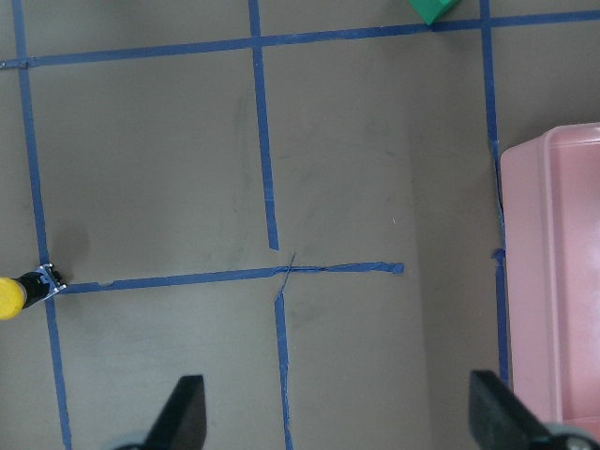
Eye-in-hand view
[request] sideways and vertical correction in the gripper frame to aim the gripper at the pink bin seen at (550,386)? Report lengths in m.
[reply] right: 0.207 m and down: 0.104 m
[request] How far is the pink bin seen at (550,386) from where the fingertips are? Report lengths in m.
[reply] 0.314 m
